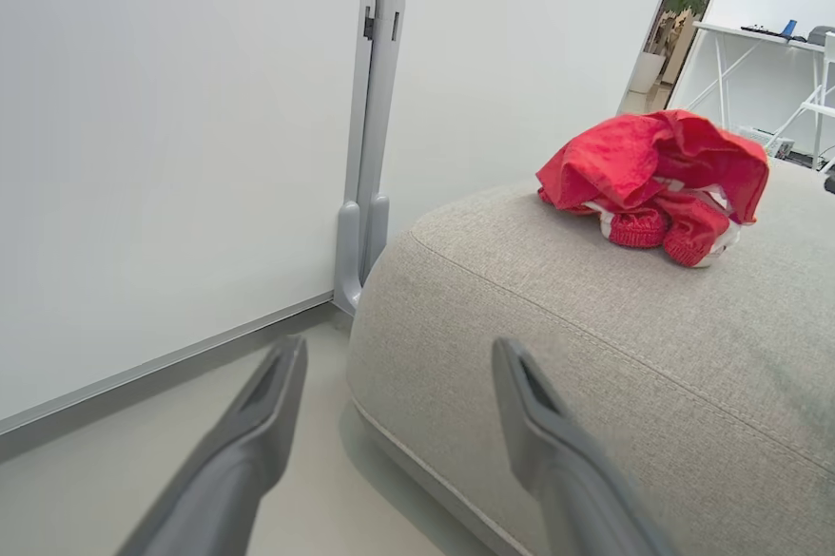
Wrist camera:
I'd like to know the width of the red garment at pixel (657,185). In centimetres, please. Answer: 11.2 cm
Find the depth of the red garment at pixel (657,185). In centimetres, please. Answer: I'd estimate 39.0 cm.
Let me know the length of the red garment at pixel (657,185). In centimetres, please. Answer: Maybe 16.4 cm.
